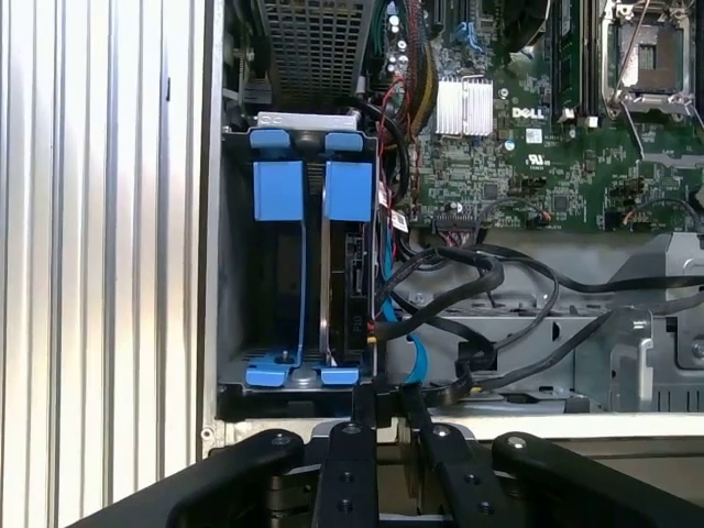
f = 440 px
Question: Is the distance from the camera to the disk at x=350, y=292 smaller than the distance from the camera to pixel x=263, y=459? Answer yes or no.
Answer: No

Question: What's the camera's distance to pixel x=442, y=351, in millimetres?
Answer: 256

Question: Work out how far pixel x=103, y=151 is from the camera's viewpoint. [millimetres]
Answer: 332

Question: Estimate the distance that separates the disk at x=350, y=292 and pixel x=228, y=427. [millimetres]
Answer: 77

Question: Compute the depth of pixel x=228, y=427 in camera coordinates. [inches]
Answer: 6.9

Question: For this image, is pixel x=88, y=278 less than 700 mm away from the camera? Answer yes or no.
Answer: Yes

